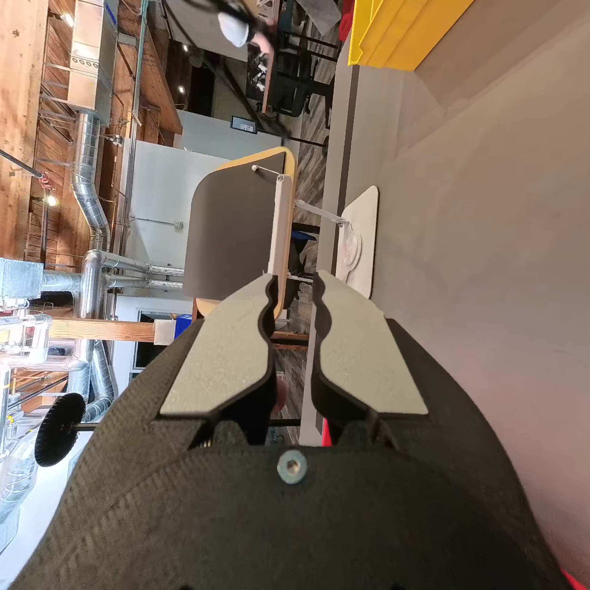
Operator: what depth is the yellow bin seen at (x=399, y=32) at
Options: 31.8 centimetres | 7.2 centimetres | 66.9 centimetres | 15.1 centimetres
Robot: 31.8 centimetres
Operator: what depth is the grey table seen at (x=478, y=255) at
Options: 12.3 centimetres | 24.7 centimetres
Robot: 24.7 centimetres
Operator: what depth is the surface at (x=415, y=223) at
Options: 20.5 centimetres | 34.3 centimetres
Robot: 34.3 centimetres
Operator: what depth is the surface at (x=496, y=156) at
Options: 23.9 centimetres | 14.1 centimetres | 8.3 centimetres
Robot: 23.9 centimetres
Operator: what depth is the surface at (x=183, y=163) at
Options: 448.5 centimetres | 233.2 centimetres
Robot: 448.5 centimetres
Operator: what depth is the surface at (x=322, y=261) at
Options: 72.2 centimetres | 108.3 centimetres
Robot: 72.2 centimetres
